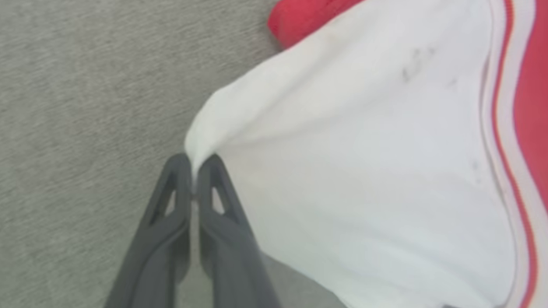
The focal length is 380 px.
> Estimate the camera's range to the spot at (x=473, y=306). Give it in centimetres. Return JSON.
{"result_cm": 17.0}
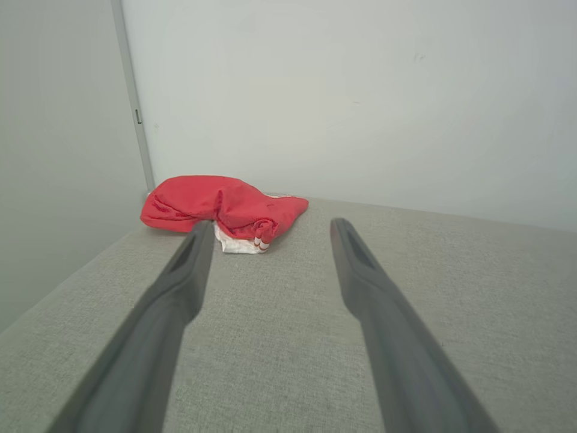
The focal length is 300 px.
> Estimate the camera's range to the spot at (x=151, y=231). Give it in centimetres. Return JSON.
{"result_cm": 43.7}
